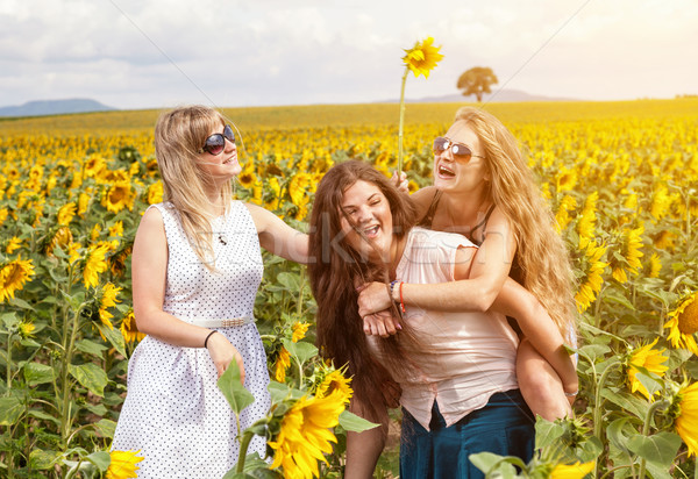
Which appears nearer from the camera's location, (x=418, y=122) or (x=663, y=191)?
(x=663, y=191)

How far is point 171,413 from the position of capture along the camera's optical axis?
2.24 meters

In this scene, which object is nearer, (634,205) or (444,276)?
(444,276)

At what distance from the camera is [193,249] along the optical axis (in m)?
2.31

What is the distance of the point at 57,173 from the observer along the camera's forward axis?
8750 mm

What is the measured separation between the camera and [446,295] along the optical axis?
7.21 feet

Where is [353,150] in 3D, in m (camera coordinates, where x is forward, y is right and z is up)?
(8.98, 0.05, 1.19)

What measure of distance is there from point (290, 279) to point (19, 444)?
146 cm

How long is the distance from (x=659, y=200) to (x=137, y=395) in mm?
4096

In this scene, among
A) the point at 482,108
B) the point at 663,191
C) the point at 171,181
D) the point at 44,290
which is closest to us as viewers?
the point at 171,181

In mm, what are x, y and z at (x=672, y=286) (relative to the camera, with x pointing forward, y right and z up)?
(2434, 1172, -170)

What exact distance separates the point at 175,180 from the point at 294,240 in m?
0.55

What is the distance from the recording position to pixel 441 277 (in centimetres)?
234

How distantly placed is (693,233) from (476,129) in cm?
352

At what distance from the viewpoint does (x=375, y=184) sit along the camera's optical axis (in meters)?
2.47

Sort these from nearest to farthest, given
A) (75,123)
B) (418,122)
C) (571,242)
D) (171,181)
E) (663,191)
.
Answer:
(171,181)
(571,242)
(663,191)
(418,122)
(75,123)

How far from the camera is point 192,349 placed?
7.52 feet

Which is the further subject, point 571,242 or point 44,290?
point 44,290

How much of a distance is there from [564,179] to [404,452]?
388cm

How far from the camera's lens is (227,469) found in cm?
227

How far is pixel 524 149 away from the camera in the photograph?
16.1 feet

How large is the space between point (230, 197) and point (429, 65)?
1.09 metres

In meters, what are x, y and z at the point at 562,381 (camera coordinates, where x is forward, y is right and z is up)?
(2.26, 0.72, -0.48)
